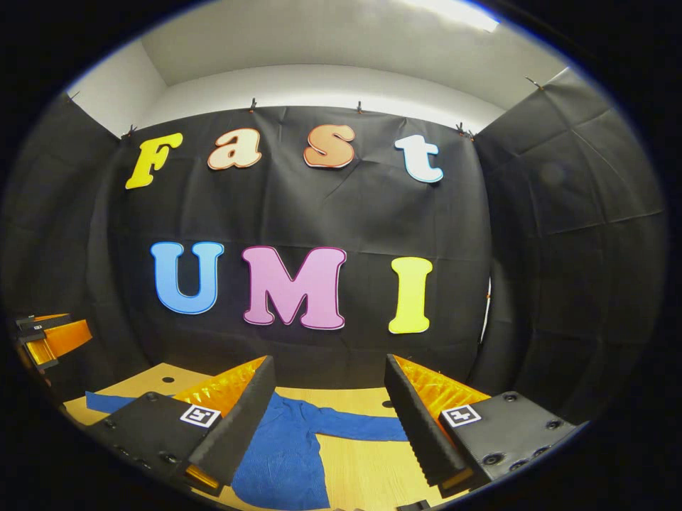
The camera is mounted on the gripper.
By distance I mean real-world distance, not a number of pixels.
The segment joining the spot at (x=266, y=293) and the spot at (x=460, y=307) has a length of 764 mm.
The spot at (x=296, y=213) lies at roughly 810 mm from the camera.
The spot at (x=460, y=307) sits 808 mm from the camera.
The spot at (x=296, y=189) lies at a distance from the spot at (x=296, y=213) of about 111 mm.
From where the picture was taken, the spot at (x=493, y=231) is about 858 mm away.
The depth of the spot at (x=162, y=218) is 747 mm.
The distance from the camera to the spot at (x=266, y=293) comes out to 780 mm.
